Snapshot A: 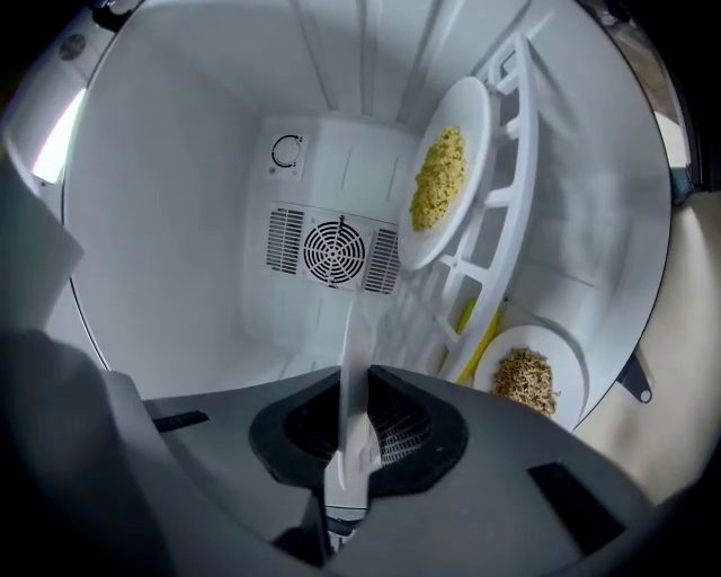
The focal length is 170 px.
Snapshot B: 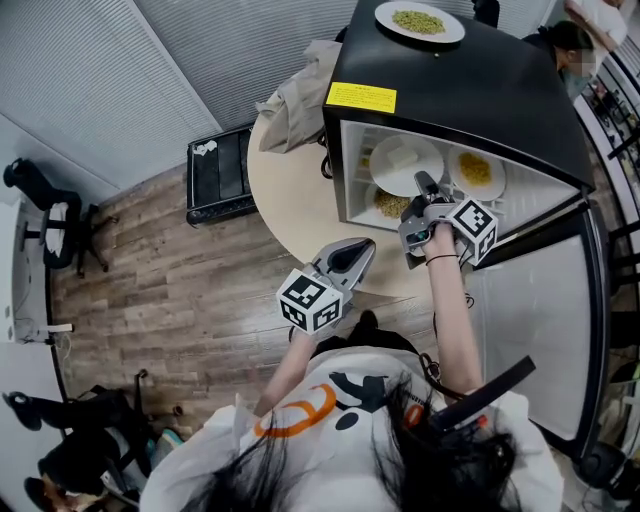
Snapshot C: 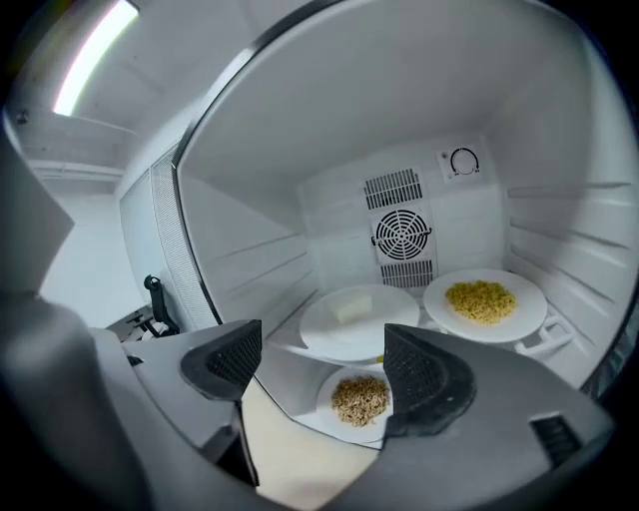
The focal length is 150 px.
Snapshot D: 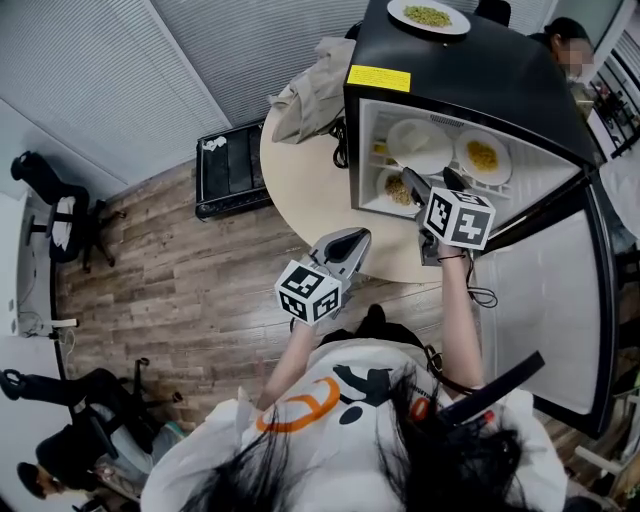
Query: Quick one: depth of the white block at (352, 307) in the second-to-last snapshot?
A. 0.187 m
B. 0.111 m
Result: A.
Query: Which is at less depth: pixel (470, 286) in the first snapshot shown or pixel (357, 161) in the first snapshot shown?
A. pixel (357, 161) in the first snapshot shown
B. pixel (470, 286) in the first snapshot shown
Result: A.
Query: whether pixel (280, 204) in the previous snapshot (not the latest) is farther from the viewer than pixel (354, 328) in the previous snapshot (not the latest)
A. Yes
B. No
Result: A.
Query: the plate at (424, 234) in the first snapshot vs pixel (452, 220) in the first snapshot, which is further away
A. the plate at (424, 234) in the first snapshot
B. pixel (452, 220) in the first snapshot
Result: A.
